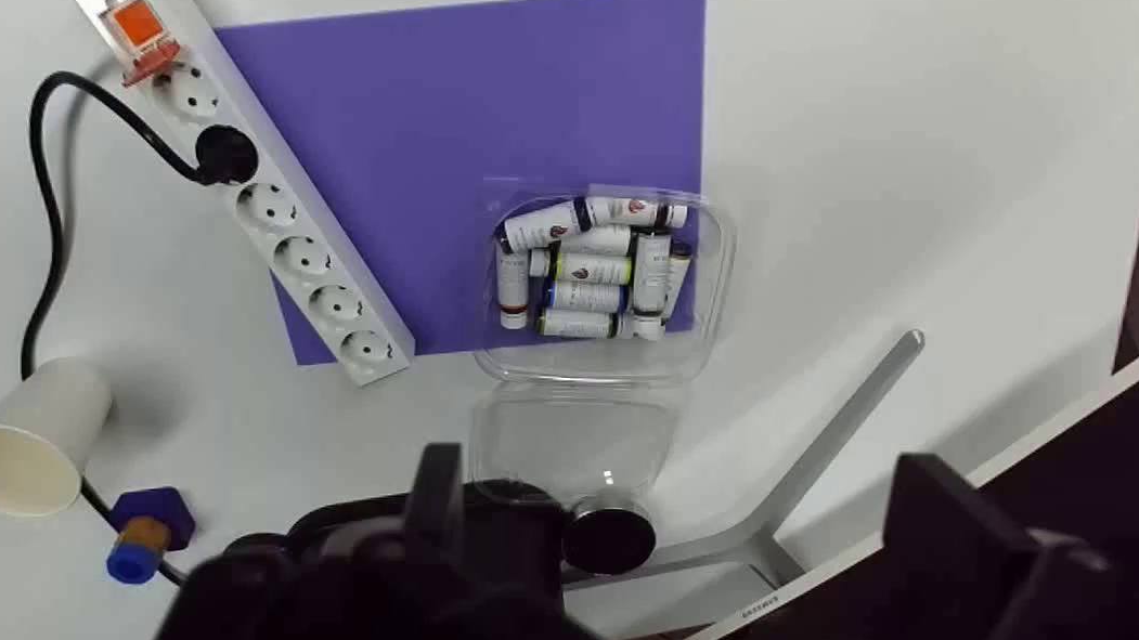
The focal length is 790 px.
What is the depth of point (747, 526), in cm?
79.2
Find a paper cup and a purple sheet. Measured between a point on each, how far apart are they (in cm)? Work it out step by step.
Paper cup: pixel (18, 456), depth ~ 59.2 cm
Purple sheet: pixel (437, 99), depth ~ 54.7 cm
Offset in the image plane ~ 40.3 cm
Depth offset = 59.2 - 54.7 = 4.5 cm
Distance = sqrt(offset in the image plane**2 + depth offset**2) = sqrt(40.3**2 + 4.5**2) = 40.6 cm
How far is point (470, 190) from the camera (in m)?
0.584
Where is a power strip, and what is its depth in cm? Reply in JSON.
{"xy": [158, 34], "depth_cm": 47.9}
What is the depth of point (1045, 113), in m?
0.574
